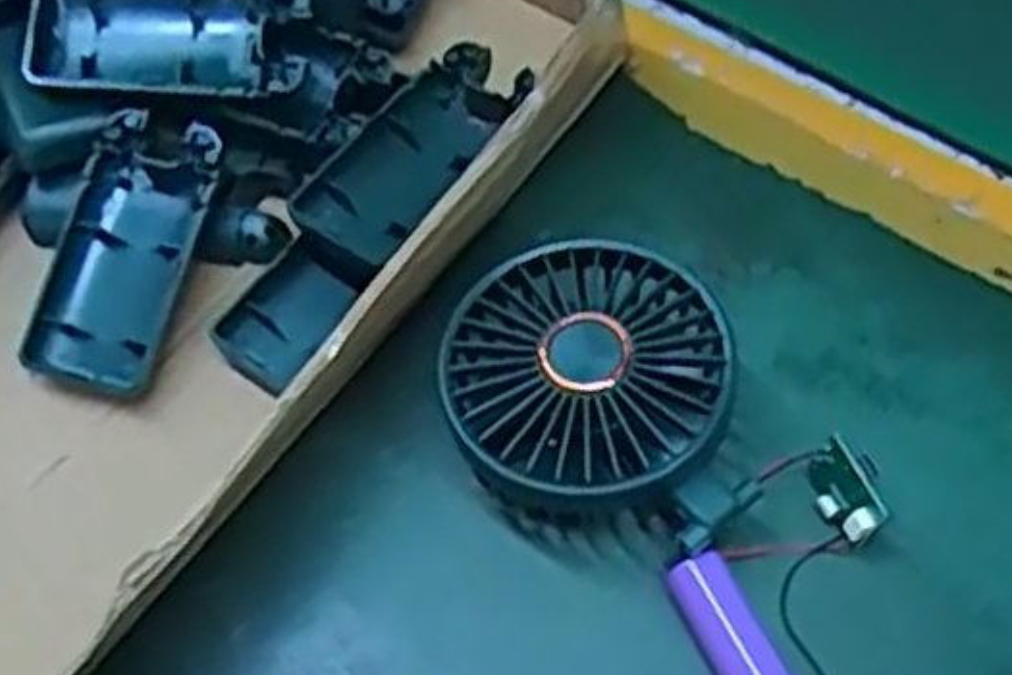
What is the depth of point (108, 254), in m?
0.42
